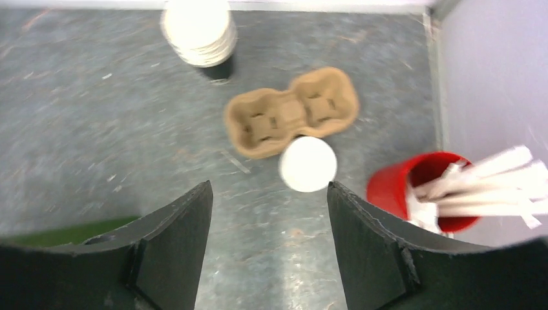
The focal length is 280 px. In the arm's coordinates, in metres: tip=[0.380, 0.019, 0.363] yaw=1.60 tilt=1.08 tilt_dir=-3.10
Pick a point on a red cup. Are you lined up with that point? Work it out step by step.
Red cup: at (423, 168)
Spot straight below the gripper: (277, 204)
Error right in the image ~ 0.216 m
Error up in the image ~ 0.049 m
Image right, in the arm's axes = (cos(yaw), sin(yaw)) = (cos(1.60), sin(1.60)) = (-0.029, 1.000)
Image up, in the arm's axes = (-sin(yaw), cos(yaw)) = (-1.000, -0.029)
Move = error right * image right + error up * image up = 0.216 * (-0.029, 1.000) + 0.049 * (-1.000, -0.029) = (-0.055, 0.215) m
Target = tip + move = (0.380, 0.019) + (-0.055, 0.215) = (0.325, 0.234) m
Distance to move = sqrt((-0.055)**2 + 0.215**2) = 0.222 m
Lined up (within 0.02 m)? 0.222 >= 0.02, so no
